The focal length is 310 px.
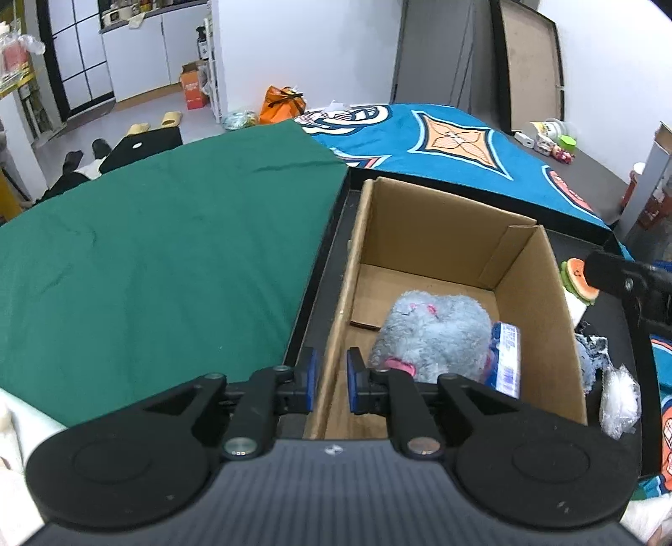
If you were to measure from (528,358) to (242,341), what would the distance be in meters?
0.233

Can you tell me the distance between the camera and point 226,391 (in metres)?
0.088

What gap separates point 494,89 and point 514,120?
0.320 feet

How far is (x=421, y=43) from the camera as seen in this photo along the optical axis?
1152mm

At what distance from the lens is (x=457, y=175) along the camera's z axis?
43.6 cm

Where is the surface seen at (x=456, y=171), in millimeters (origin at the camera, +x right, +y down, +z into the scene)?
(194, -169, 441)

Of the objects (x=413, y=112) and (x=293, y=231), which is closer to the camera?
(x=293, y=231)

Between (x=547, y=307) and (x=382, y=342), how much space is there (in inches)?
4.93

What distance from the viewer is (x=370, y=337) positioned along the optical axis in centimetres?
24.6

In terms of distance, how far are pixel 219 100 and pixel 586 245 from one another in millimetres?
1606

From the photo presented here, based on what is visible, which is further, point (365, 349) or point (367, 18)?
point (367, 18)

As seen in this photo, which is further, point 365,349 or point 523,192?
point 523,192

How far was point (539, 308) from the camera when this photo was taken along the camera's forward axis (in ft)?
0.641

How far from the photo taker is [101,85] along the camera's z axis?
1825 mm

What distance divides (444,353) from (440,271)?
0.128 metres

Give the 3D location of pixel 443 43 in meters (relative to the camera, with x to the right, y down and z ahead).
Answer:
(0.499, -1.055, 1.034)

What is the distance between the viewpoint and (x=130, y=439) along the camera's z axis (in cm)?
5.3

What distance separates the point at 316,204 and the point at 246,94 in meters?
1.190

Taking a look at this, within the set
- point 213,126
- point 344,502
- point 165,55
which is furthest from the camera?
point 165,55

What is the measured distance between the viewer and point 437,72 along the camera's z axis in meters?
1.159

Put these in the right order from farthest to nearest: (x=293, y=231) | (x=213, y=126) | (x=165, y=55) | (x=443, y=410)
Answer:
1. (x=165, y=55)
2. (x=213, y=126)
3. (x=293, y=231)
4. (x=443, y=410)

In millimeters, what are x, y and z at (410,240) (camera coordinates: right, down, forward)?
(67, -34, 263)

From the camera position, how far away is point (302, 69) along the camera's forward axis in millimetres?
1226
